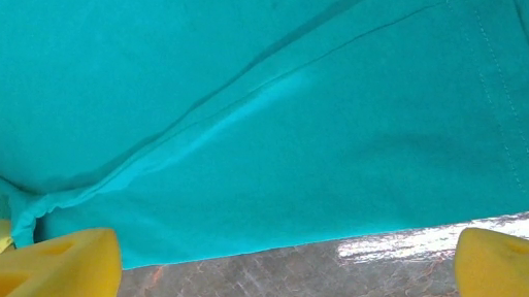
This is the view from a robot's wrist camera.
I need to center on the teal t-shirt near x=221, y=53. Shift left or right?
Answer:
left
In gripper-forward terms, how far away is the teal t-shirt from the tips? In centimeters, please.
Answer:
14.2
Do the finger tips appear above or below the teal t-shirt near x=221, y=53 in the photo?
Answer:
below
